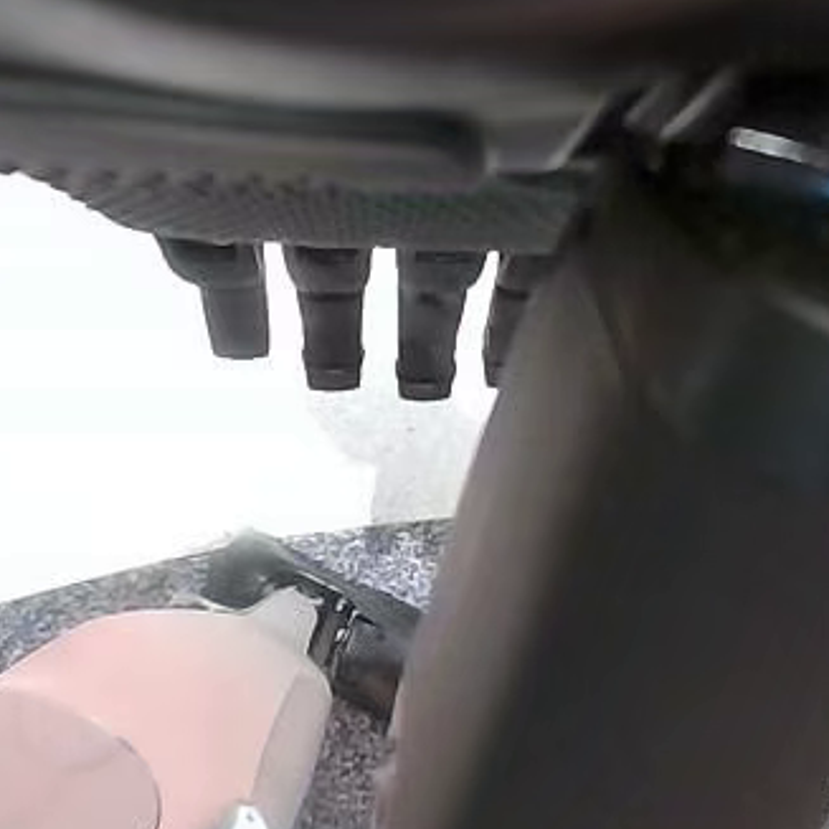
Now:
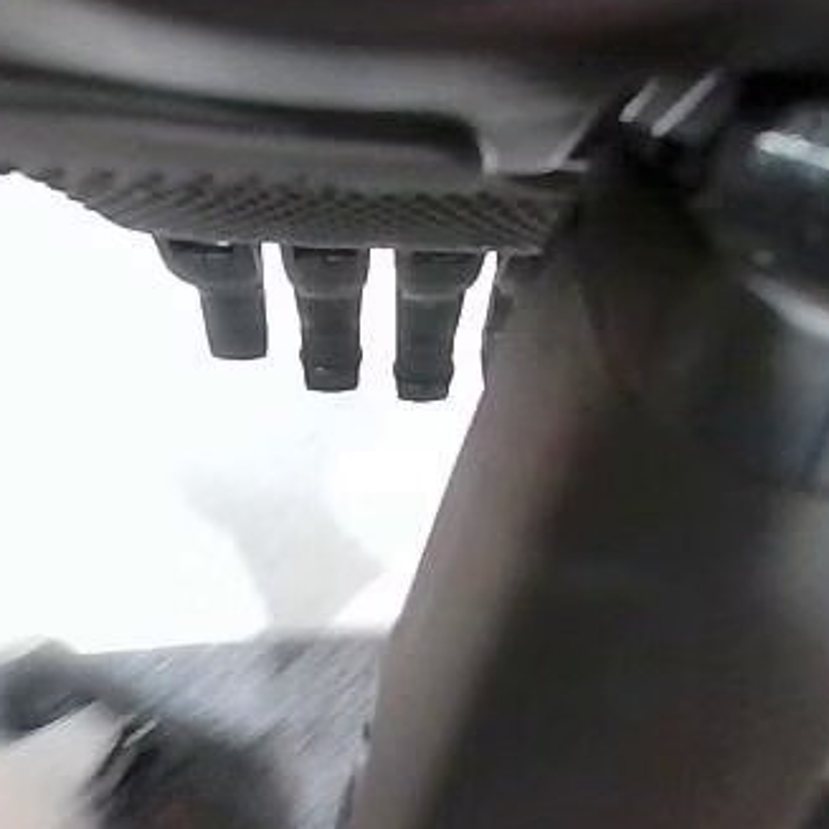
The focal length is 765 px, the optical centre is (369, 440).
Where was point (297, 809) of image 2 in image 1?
hidden
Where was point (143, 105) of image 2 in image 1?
on the gripper
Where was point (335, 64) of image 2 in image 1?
on the gripper
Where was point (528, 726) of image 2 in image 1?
on the gripper
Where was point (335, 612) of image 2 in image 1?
hidden
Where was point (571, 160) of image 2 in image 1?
on the gripper
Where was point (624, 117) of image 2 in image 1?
on the gripper
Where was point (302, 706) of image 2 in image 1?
hidden
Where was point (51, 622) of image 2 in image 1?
[249, 510]
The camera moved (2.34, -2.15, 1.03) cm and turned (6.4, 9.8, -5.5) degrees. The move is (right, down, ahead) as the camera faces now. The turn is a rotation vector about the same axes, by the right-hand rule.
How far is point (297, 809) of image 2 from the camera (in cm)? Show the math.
In image 1: hidden, so can't triangulate
Depth: about 48.7 cm
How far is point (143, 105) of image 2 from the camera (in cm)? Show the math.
In image 1: it moves with the camera, so can't triangulate
Depth: about 5.8 cm
